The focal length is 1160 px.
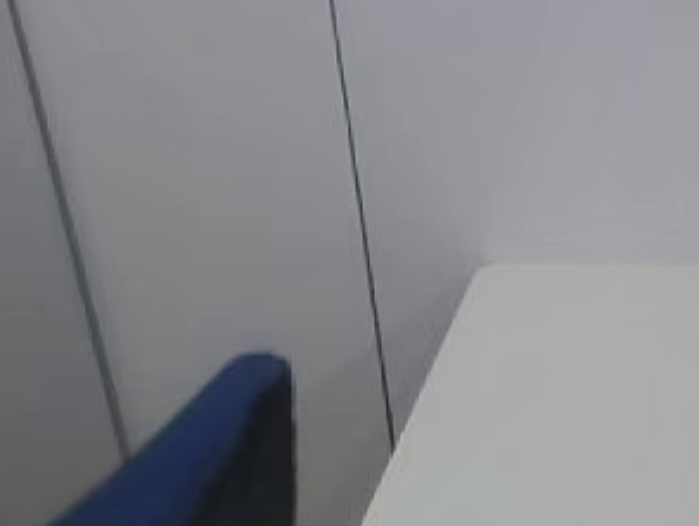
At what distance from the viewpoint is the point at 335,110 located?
118.7cm

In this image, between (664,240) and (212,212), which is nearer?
(664,240)

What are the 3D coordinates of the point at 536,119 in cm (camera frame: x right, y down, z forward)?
(18.4, -14.0, 113.3)

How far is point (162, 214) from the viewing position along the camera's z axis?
4.253 feet

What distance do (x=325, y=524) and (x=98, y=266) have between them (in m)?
0.40

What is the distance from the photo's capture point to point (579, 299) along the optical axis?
1138mm

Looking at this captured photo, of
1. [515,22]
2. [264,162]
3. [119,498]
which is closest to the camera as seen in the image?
[119,498]

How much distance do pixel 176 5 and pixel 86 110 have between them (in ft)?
0.53

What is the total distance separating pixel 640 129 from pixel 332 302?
392mm

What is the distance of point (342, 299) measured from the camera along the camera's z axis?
128.8cm

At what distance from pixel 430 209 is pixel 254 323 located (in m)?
0.25

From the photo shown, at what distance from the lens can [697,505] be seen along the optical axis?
83.1 cm

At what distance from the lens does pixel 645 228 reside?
3.794 ft

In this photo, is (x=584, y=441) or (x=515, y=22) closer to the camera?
(x=584, y=441)

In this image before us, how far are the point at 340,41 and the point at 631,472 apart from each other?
20.25 inches

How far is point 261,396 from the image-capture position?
10.9cm

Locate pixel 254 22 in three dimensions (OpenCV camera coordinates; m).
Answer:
(-0.095, -0.240, 1.165)

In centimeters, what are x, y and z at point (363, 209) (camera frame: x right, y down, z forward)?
(1.5, -5.6, 123.2)

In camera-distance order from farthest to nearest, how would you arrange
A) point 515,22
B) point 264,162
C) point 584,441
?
1. point 264,162
2. point 515,22
3. point 584,441

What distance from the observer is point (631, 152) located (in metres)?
1.12

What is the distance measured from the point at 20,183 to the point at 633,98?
0.63 metres

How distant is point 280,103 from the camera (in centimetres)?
119.9

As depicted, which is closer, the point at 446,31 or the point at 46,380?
the point at 446,31
